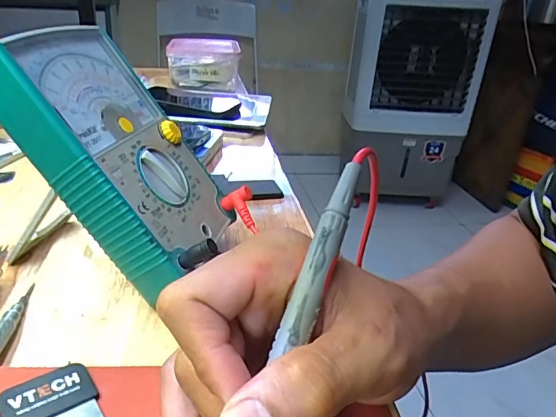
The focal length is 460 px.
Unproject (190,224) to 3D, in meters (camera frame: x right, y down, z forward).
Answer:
(-0.056, 0.010, 0.291)

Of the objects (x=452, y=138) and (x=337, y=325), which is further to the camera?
(x=452, y=138)

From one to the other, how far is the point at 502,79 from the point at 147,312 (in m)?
2.321

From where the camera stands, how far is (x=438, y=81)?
6.564 feet

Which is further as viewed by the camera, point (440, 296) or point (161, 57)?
point (161, 57)

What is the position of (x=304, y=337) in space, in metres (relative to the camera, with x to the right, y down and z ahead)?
(0.009, 0.043, 0.155)

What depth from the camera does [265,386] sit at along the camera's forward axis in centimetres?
13.9

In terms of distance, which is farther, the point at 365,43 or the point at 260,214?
the point at 365,43

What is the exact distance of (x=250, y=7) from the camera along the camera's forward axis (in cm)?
214.7

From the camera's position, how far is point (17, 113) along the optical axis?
233 millimetres

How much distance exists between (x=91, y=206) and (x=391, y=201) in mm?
2073

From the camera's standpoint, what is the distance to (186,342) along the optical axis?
5.92 inches

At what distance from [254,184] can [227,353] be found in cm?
29.5

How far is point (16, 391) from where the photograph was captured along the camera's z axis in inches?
7.96

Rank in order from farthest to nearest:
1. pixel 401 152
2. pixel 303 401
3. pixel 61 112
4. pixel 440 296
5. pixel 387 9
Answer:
pixel 401 152, pixel 387 9, pixel 61 112, pixel 440 296, pixel 303 401

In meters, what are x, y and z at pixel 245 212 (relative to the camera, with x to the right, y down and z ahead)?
(-0.023, 0.003, 0.319)

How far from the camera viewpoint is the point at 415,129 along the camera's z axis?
80.40 inches

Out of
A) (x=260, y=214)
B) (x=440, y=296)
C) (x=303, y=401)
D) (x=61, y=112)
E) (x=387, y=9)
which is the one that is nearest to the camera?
(x=303, y=401)

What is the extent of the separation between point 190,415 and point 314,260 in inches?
2.90

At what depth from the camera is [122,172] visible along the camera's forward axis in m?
0.257

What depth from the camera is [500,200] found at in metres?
2.306

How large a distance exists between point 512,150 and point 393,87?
0.720m

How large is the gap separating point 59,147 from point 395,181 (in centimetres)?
201.0
